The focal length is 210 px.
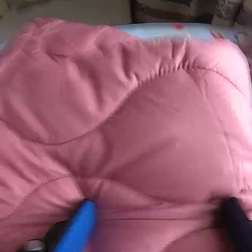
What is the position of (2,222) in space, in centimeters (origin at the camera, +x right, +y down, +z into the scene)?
(-7.6, 5.3, 10.1)

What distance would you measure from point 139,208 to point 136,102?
0.05 meters

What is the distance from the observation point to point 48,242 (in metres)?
0.07

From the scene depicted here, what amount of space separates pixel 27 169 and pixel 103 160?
0.05 meters

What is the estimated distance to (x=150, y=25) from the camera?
0.740ft

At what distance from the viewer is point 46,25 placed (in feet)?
0.67

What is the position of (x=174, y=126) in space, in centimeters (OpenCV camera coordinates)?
(2.1, 0.0, 9.1)

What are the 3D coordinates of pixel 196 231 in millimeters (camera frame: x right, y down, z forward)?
(31, 47, 83)

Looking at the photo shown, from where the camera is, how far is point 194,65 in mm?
104

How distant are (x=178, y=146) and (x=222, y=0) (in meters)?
0.23

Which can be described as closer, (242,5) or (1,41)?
(242,5)

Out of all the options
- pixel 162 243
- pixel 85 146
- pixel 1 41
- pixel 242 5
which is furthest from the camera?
pixel 1 41

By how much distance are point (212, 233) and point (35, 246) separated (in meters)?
0.08

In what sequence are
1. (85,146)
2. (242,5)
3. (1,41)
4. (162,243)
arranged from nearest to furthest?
(162,243) → (85,146) → (242,5) → (1,41)

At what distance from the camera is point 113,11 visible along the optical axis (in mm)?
549

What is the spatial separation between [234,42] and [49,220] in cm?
23.7

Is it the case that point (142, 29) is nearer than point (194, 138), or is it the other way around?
point (194, 138)

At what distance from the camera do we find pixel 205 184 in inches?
3.34

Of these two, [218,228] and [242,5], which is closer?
[218,228]

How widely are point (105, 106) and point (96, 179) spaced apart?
0.119ft

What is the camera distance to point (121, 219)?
0.311 ft

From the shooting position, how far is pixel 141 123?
0.310 feet

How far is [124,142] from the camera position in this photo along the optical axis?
9.5cm
